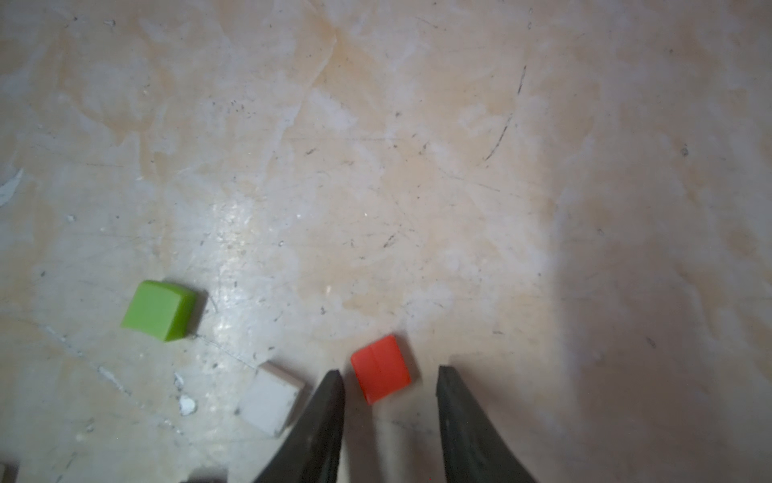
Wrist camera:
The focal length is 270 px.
Not the length, the width: how wide is the red cap?

1.8 centimeters.

Roughly how far is the table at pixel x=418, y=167 from the red cap at pixel x=380, y=369 in the actual scene?

7.6 centimeters.

The table vs the red cap, which is nearer the lens?

The red cap.

